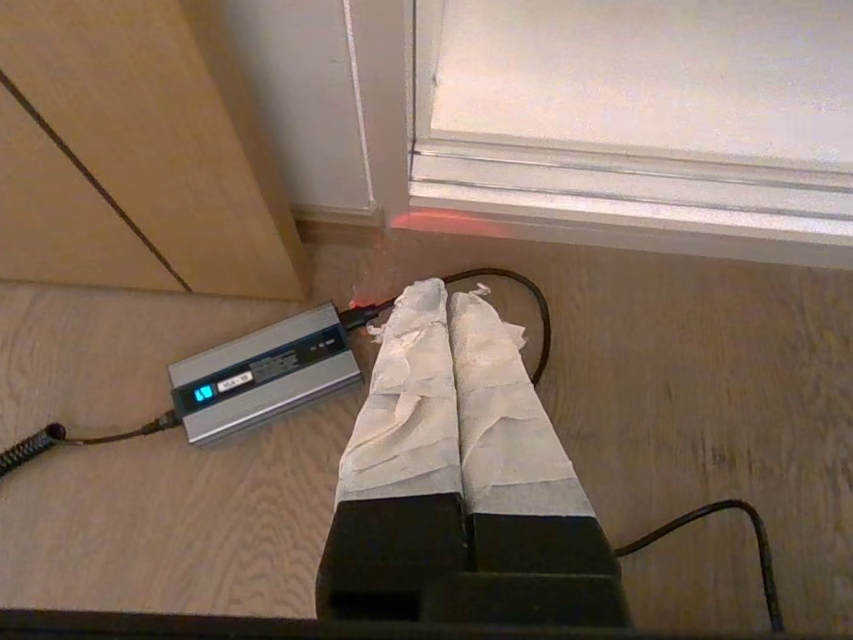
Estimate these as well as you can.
Please check if the grey power box at x=241, y=383's width goes beyond 0.05 metres.
Options: Yes | No
Yes
Actual length of the grey power box at x=241, y=383, please.
Options: 0.413 metres | 0.222 metres
0.222 metres
